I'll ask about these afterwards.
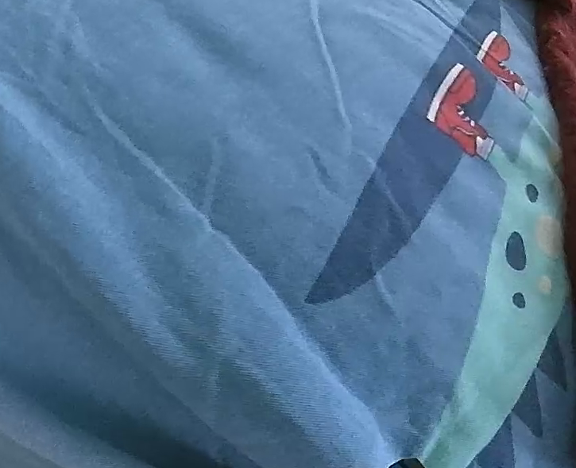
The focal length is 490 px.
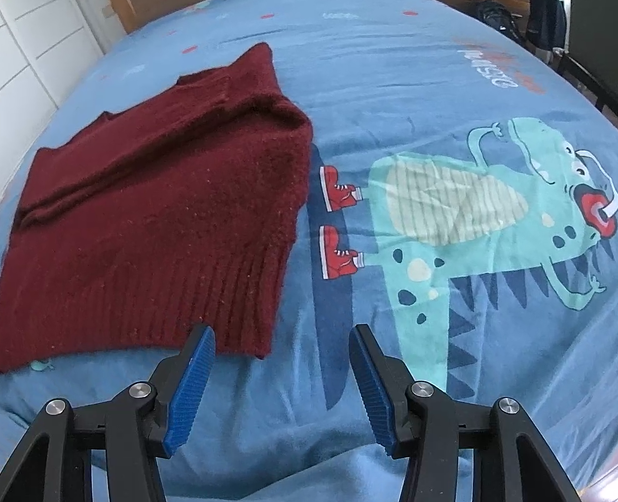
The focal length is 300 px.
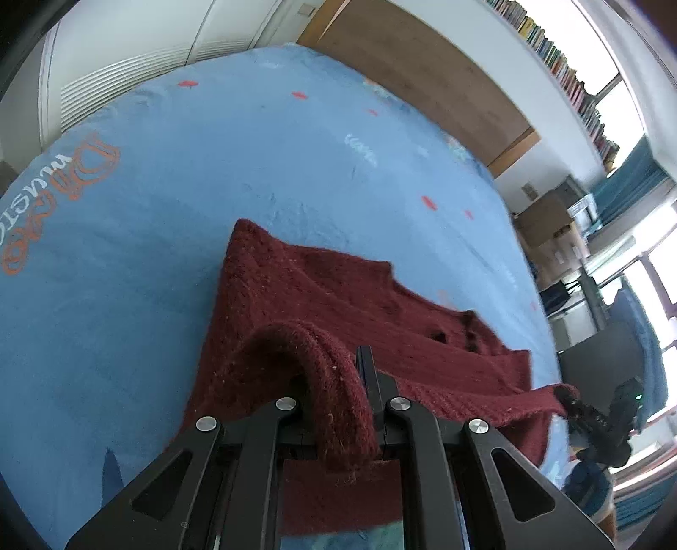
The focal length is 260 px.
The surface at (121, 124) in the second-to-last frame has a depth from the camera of thirty-six centimetres.
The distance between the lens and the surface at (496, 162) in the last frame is one hundred thirty-five centimetres.
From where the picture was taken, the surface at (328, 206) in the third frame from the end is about fifteen centimetres away.
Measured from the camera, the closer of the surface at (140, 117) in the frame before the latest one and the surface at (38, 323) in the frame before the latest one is the surface at (38, 323) in the frame before the latest one.
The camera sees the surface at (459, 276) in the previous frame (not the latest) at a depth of twenty centimetres.
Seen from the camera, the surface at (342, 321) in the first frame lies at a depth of fourteen centimetres.
